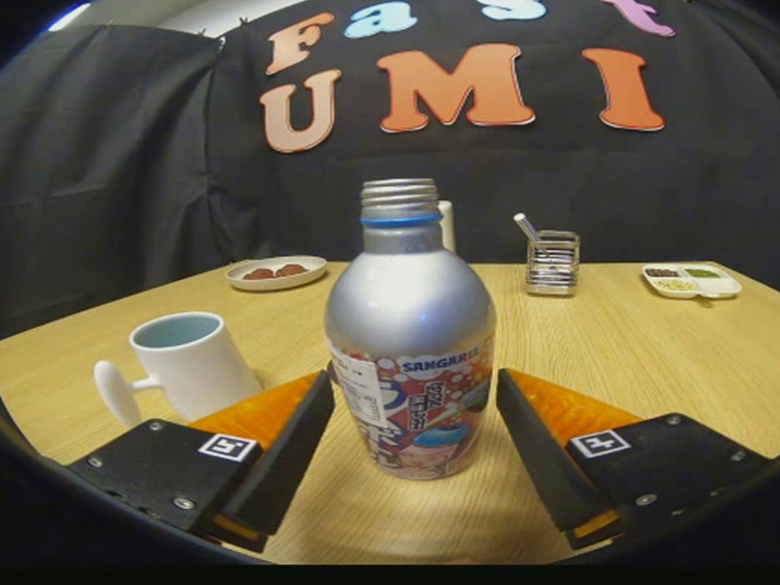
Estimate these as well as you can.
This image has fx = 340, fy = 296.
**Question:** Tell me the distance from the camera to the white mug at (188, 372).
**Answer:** approx. 7.1 inches

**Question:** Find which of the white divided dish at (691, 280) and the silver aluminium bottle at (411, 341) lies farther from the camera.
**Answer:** the white divided dish

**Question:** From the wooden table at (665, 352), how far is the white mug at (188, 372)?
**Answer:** approx. 16.4 inches

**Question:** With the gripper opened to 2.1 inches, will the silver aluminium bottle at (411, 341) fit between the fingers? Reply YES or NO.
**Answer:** NO

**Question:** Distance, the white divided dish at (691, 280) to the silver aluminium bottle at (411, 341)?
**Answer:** approx. 21.7 inches

